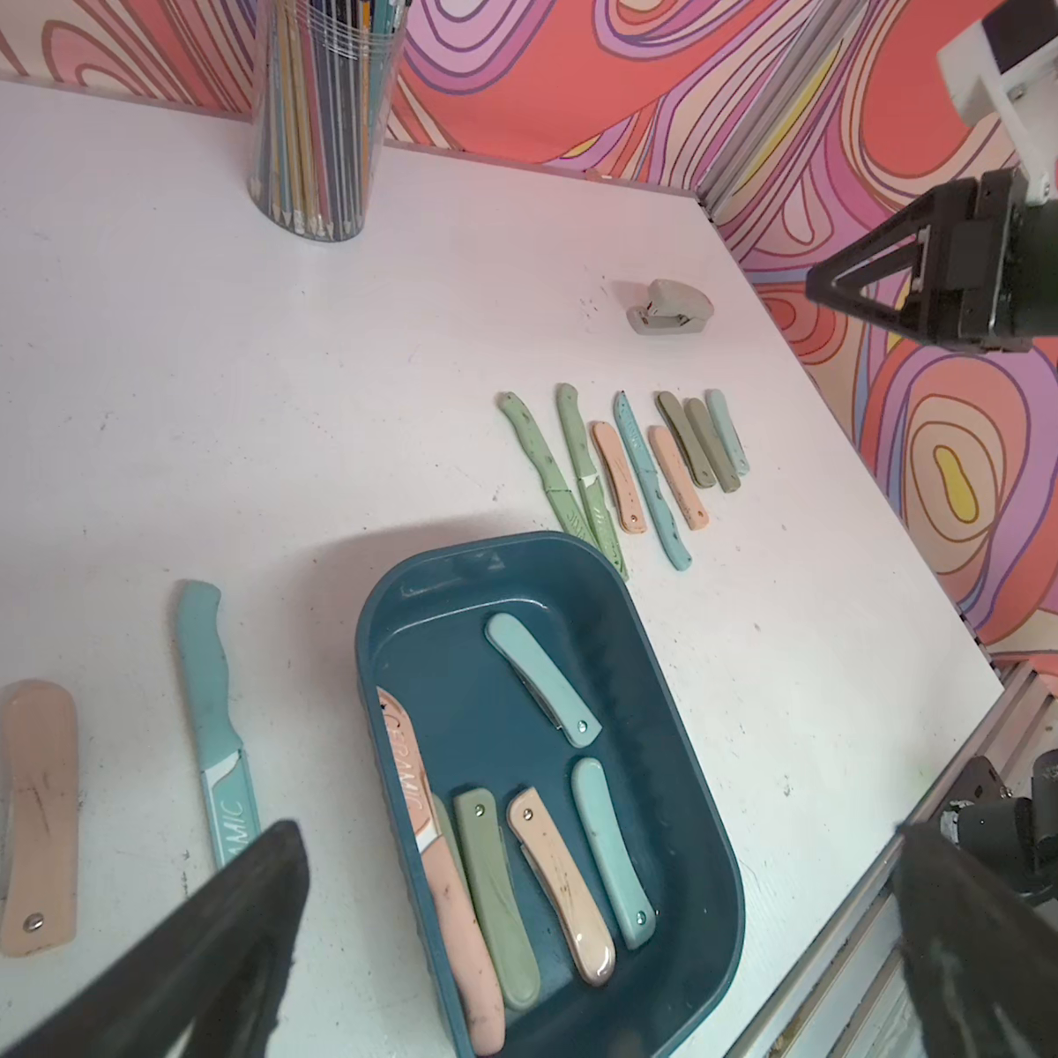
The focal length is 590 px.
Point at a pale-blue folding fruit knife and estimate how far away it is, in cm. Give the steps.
Location: (542, 677)
Opposite edges: (493, 615), (592, 742)
Size in the image = sqrt((592 - 493)^2 + (742 - 615)^2) = 161 px
Physical size: about 9.4 cm
Depth = focal length * physical size / size in the image = 590 * 9.4 / 161 = 34.4 cm
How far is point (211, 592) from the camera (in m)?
0.31
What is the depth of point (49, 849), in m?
0.24
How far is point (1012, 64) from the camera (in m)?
0.27
